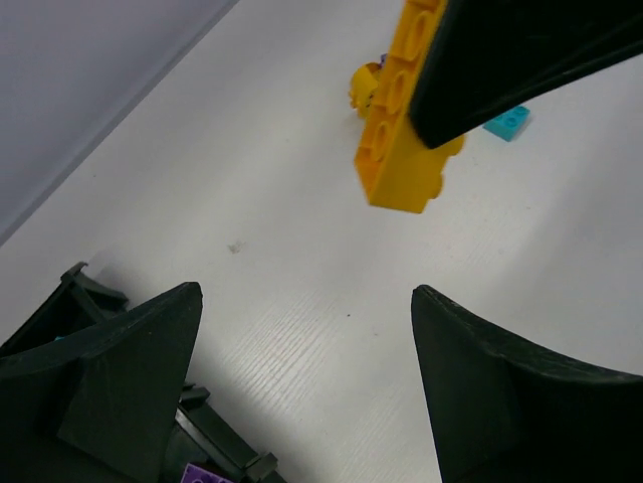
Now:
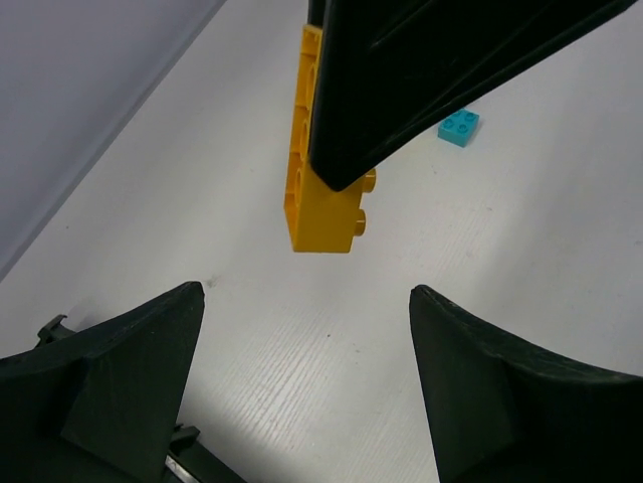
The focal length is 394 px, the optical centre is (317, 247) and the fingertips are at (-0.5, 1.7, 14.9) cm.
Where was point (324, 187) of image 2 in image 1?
[417, 142]
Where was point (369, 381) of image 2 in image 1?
[384, 365]
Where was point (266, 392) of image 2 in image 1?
[280, 364]
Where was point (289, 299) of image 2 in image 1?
[312, 275]
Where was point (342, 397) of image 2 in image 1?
[355, 378]
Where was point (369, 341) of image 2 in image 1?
[388, 326]
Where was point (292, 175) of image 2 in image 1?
[372, 129]
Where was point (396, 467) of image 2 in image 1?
[402, 452]
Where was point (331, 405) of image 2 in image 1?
[343, 383]
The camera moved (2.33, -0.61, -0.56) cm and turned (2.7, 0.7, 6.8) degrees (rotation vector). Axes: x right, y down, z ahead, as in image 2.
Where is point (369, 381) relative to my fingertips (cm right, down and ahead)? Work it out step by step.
Match in image 1: (384, 365)
Lens distortion: small
Corrected for the turn = (384, 365) rotated by (-2.7, -0.7, -6.8) degrees = (395, 377)
Shift in x = 395 - 369 = 26 px
Pixels from centre = 395 - 317 = 78 px
Depth = (focal length * move right - pixels from centre * move ahead) / shift = (394 * 2.33 - 78 * (-0.56)) / 26 = (918.02 - (-43.68)) / 26 = 961.7 / 26 = 37.0 cm
Right of the camera = (x - centre x) * depth / focal length = (369 - 317) * 37.0 / 394 = 4.9 cm
Down from the camera = (y - centre y) * depth / focal length = (381 - 247) * 37.0 / 394 = 12.6 cm
From the fingertips = (right, down, depth) - fingertips = (4.9, 12.6, 37.0) - (-0.5, 1.7, 14.9) = (5.4, 10.9, 22.1) cm
Between the fingers? no
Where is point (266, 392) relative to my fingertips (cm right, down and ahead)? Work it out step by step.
Match in image 1: (280, 364)
Lens distortion: small
Corrected for the turn = (280, 364) rotated by (-2.7, -0.7, -6.8) degrees = (290, 389)
Shift in x = 290 - 266 = 24 px
Pixels from centre = 290 - 317 = -27 px
Depth = (focal length * move right - pixels from centre * move ahead) / shift = (394 * 2.33 - (-27) * (-0.56)) / 24 = (918.02 - 15.12) / 24 = 902.9 / 24 = 37.6 cm
Right of the camera = (x - centre x) * depth / focal length = (266 - 317) * 37.6 / 394 = -4.9 cm
Down from the camera = (y - centre y) * depth / focal length = (392 - 247) * 37.6 / 394 = 13.8 cm
From the fingertips = (right, down, depth) - fingertips = (-4.9, 13.8, 37.6) - (-0.5, 1.7, 14.9) = (-4.4, 12.1, 22.7) cm
Between the fingers? no
